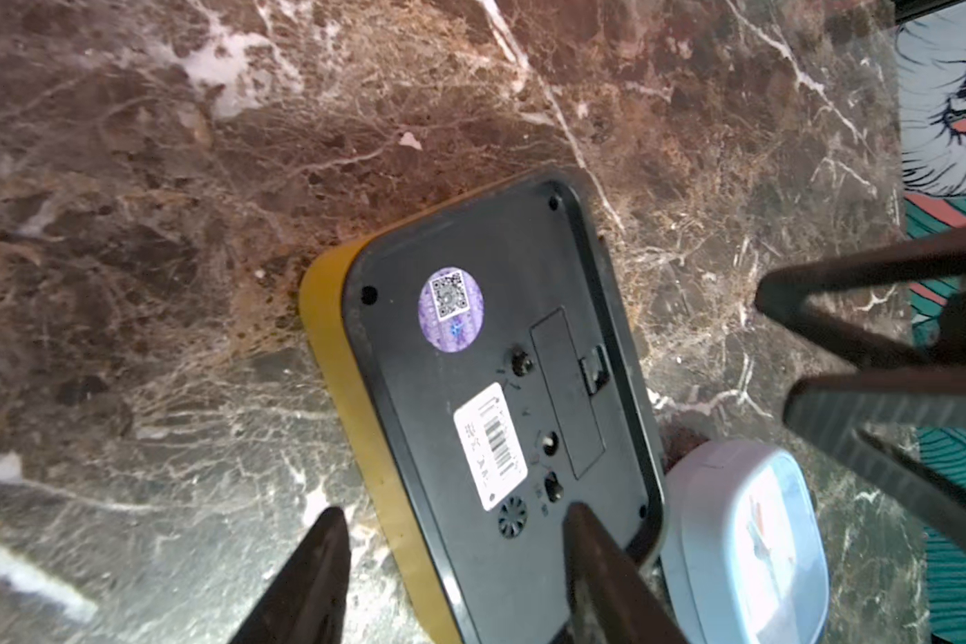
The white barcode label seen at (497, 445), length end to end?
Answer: around 0.032 m
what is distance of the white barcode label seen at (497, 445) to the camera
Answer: I'd estimate 0.145 m.
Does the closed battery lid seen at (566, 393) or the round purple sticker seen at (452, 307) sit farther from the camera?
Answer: I think the closed battery lid.
